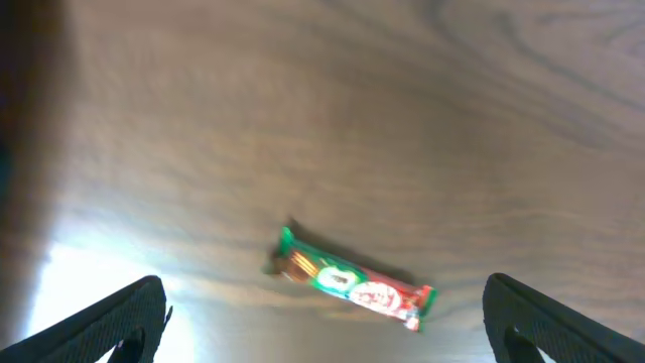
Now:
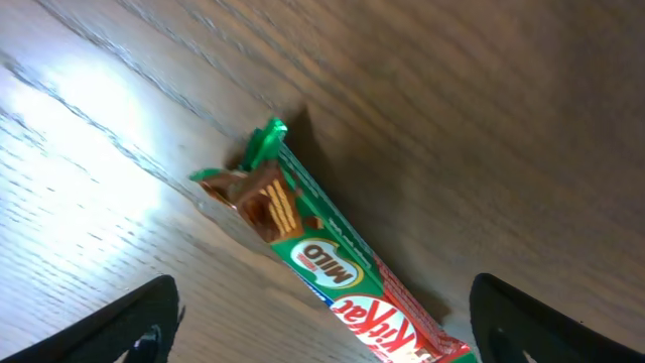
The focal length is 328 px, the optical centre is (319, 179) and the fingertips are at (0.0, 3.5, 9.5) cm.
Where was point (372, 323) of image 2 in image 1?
[372, 296]
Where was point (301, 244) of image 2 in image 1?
[320, 274]
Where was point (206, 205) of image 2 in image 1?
[269, 284]
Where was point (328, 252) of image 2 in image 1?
[335, 273]
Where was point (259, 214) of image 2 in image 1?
[297, 271]
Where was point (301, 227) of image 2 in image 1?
[317, 267]
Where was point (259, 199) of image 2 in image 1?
[294, 264]
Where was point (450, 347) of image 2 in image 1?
[418, 289]
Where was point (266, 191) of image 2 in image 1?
[295, 259]
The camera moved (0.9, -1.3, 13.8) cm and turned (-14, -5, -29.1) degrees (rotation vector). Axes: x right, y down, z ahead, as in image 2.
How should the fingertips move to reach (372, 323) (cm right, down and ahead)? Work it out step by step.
In image 1: (372, 296)
Lens distortion: small
Corrected for the turn = (372, 296) rotated by (14, 5, 29.1) degrees = (355, 232)
Shift in y = 232 - 323 = -91 px
Pixels from centre = 232 - 179 = 53 px
Depth = (focal length * move down - pixels from centre * move ahead) / shift = (328 * (-1.3) - 53 * 13.8) / (-91) = (-426.4 - 731.4) / (-91) = -1157.8 / (-91) = 12.7 cm
Right of the camera = (x - centre x) * depth / focal length = (372 - 319) * 12.7 / 328 = 2.1 cm
Down from the camera = (y - centre y) * depth / focal length = (323 - 179) * 12.7 / 328 = 5.6 cm
Offset = (right, down, depth) - fingertips = (2.1, 5.6, 12.7) - (0.0, 3.5, 9.5) = (2.1, 2.1, 3.2) cm
Between the fingers? no
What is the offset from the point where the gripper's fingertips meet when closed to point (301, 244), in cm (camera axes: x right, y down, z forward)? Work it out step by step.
In image 1: (320, 274)
Lens distortion: small
Corrected for the turn = (320, 274) rotated by (14, 5, 29.1) degrees = (322, 191)
Shift in y = 191 - 244 = -53 px
Pixels from centre = 191 - 179 = 12 px
Depth = (focal length * move down - pixels from centre * move ahead) / shift = (328 * (-1.3) - 12 * 13.8) / (-53) = (-426.4 - 165.6) / (-53) = -592 / (-53) = 11.2 cm
Right of the camera = (x - centre x) * depth / focal length = (301 - 319) * 11.2 / 328 = -0.6 cm
Down from the camera = (y - centre y) * depth / focal length = (244 - 179) * 11.2 / 328 = 2.2 cm
Offset = (right, down, depth) - fingertips = (-0.6, 2.2, 11.2) - (0.0, 3.5, 9.5) = (-0.6, -1.3, 1.7) cm
Between the fingers? no
